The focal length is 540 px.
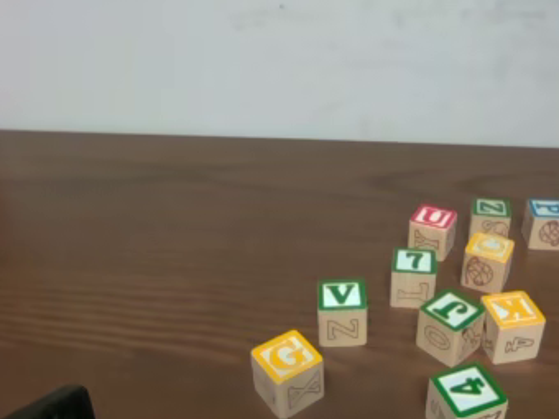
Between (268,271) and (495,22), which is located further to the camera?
(495,22)

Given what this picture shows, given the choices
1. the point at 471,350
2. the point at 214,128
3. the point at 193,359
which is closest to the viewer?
the point at 471,350

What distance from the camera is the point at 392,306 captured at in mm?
363

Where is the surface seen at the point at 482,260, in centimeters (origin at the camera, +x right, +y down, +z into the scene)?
(14.1, 3.5, 35.6)

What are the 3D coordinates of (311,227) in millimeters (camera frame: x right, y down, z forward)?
(29, 16, 463)

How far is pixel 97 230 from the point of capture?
0.485 metres

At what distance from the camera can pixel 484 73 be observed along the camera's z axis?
1.809 feet

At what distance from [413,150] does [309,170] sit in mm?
122

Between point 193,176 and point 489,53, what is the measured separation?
33.3 centimetres

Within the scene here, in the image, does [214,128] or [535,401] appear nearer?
[535,401]

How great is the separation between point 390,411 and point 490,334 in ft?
0.253

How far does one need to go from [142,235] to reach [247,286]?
12.2 cm

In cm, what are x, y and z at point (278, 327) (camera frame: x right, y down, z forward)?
(0.0, 7.9, 35.6)

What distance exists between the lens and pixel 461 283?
1.236ft

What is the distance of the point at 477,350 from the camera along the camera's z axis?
1.043 ft

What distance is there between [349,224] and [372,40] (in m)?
0.221

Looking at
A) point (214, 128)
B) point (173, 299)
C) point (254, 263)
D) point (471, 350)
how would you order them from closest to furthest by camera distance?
point (471, 350)
point (173, 299)
point (254, 263)
point (214, 128)

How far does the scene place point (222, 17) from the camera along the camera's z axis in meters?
0.591

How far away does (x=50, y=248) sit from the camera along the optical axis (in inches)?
18.28

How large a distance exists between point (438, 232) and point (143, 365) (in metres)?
0.224

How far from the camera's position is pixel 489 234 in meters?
0.376

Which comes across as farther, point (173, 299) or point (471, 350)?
point (173, 299)

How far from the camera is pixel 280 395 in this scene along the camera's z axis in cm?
28.1
